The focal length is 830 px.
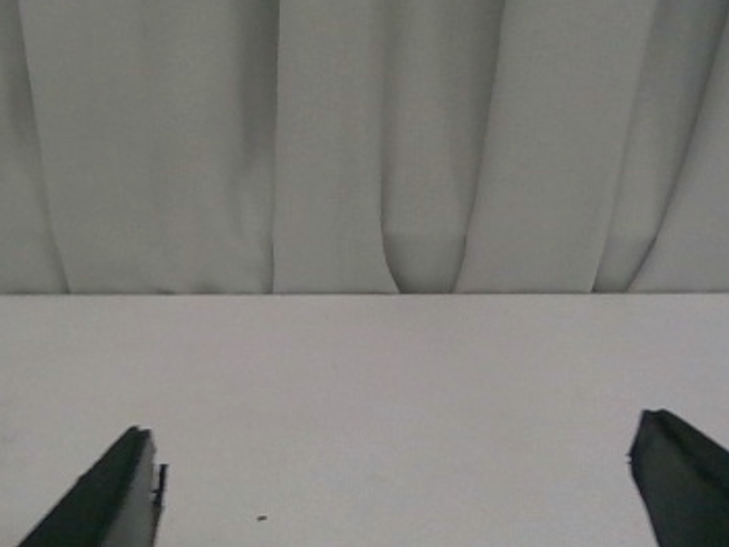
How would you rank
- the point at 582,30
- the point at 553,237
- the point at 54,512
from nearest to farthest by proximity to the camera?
the point at 54,512, the point at 582,30, the point at 553,237

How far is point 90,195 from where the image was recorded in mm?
510

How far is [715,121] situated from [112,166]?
36.1 centimetres

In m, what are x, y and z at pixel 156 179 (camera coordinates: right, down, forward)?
(-0.130, -0.059, 0.505)

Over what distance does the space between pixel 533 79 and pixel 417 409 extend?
20.1 centimetres

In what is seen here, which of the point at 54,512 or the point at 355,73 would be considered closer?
the point at 54,512

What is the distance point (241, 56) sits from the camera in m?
0.464

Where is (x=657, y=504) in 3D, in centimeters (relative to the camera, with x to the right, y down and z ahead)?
(3.4, 2.7, 10.1)

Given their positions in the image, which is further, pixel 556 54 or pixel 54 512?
pixel 556 54

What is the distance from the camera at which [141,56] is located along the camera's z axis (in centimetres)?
44.9

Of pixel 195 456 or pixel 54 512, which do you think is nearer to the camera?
pixel 54 512

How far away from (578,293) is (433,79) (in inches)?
7.96

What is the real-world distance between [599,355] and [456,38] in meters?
0.223

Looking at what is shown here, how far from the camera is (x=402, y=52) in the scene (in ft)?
1.550

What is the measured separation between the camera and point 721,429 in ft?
1.623

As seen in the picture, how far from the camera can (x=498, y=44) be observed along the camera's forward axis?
460 mm

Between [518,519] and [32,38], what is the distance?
1.191 ft

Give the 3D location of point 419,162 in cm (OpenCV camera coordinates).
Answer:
(3.3, -6.9, 51.8)

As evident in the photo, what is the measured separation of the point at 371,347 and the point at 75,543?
1.532ft

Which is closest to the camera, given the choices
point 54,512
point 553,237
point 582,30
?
point 54,512

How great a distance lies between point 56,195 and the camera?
20.01 inches

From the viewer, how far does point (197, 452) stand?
456 mm

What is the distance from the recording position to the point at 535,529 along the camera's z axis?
0.422m
